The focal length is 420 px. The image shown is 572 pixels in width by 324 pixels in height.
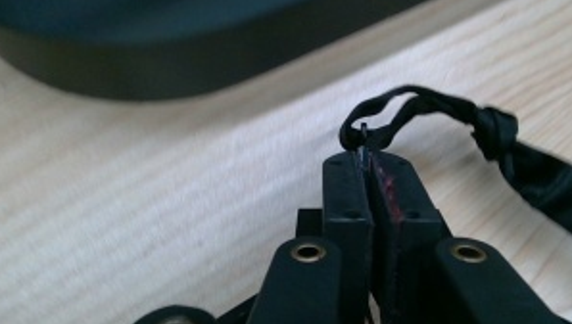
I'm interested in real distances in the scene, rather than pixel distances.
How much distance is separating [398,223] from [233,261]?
0.06 meters

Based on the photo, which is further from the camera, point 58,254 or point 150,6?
point 150,6

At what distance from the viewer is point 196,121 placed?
14.0cm

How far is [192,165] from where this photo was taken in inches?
5.24

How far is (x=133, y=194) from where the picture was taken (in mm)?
130

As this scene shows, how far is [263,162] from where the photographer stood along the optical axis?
133 mm

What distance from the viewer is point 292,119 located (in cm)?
13.9

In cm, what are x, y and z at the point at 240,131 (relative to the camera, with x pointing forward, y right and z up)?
(13.8, -1.4, 1.0)

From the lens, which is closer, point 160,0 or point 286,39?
point 286,39

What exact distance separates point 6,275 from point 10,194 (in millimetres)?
24

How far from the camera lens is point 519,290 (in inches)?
2.35

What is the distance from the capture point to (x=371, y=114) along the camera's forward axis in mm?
128

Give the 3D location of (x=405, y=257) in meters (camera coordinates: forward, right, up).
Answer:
(0.076, 0.022, -0.018)

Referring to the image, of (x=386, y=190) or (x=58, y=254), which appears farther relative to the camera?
(x=58, y=254)

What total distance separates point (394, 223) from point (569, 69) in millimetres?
118

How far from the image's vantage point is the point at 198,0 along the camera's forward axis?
0.16 m

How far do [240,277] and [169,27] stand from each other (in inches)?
3.65

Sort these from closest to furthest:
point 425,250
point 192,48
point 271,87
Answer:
point 425,250 → point 192,48 → point 271,87

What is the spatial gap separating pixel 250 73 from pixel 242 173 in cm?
3.5

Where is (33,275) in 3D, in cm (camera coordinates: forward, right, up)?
(12.1, -6.9, -3.1)

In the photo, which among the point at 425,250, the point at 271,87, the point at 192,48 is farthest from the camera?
the point at 271,87

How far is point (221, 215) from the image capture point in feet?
0.41

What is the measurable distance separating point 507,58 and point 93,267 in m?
0.15
